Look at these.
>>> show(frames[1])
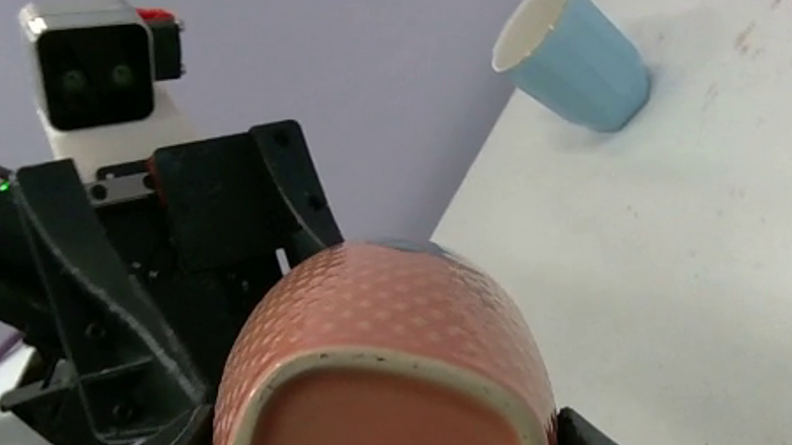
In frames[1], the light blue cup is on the right.
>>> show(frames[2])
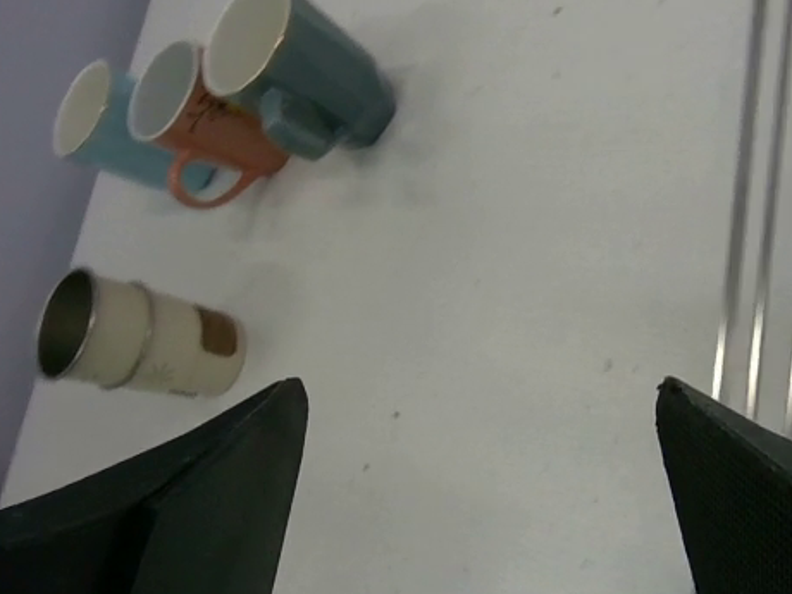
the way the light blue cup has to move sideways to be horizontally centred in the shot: right.
